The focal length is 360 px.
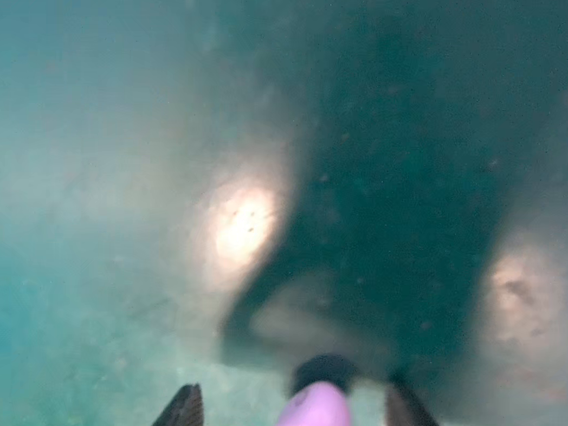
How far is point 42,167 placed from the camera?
10.1cm

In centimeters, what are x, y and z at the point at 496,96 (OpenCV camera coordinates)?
(3.9, -2.0, 6.5)

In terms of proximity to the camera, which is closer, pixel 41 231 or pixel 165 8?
pixel 165 8

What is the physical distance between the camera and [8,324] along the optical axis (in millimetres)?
133

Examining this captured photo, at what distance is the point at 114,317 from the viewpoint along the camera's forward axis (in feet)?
0.383

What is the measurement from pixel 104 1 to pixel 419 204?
0.261 feet

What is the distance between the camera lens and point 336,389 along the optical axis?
0.332 ft

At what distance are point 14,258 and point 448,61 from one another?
0.437 feet

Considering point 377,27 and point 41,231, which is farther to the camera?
point 41,231

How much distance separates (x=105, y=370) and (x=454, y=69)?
0.133 metres

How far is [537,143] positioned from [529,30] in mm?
19

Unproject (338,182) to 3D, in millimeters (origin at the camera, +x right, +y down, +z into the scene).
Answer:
(12, -7, 80)

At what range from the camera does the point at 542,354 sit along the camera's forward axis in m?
0.082

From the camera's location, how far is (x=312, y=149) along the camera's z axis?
0.078 meters

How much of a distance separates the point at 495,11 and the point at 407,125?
0.074 ft

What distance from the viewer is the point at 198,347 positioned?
0.112m

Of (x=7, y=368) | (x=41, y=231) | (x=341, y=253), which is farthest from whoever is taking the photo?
(x=7, y=368)

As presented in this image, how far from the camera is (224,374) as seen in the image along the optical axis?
0.370ft

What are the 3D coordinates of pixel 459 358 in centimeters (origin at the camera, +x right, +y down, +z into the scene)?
(4.2, 3.2, 8.9)

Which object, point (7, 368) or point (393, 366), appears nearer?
point (393, 366)

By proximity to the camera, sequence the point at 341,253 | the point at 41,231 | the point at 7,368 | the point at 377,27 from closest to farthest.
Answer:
the point at 377,27 → the point at 341,253 → the point at 41,231 → the point at 7,368

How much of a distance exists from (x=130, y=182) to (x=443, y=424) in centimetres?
10.1

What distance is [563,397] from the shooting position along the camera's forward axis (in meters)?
0.085
